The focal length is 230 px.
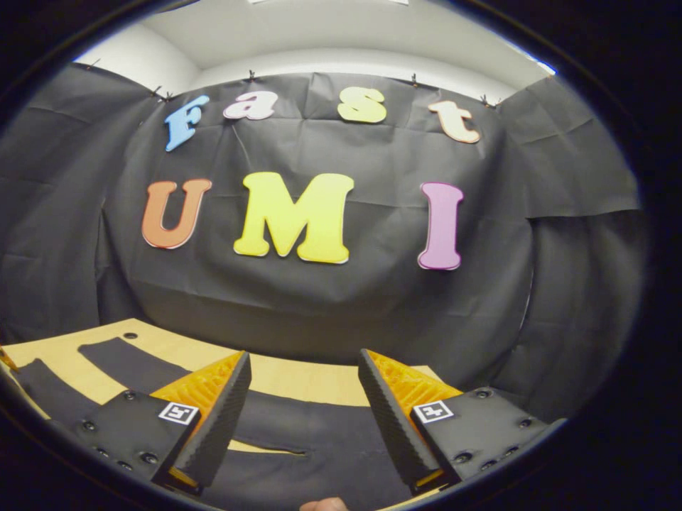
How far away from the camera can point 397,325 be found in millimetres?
665

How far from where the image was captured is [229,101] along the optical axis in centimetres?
69.2

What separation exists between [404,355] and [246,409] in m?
0.53

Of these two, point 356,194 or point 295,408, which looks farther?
point 356,194

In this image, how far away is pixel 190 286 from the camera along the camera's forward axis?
62.1 centimetres

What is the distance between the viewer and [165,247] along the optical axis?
0.63 m

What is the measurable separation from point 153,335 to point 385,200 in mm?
947

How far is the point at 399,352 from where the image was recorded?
670 millimetres

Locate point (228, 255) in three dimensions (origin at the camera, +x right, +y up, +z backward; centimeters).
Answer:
(-34.6, 0.3, -64.1)

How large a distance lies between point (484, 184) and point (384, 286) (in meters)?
0.56

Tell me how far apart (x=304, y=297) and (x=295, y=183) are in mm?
397

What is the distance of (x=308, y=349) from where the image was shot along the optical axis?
65.9cm

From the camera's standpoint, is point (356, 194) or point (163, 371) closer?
point (163, 371)

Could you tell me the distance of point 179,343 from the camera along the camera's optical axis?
1.856 ft

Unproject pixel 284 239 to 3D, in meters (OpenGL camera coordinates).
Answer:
(-0.166, 0.054, -0.654)

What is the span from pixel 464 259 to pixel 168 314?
1.05 metres

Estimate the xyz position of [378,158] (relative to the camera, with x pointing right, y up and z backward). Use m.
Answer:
(0.133, 0.358, -0.680)

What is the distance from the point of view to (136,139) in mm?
642

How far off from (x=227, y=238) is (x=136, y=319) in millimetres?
613

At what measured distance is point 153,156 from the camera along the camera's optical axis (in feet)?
2.15

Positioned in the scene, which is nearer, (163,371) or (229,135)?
(163,371)
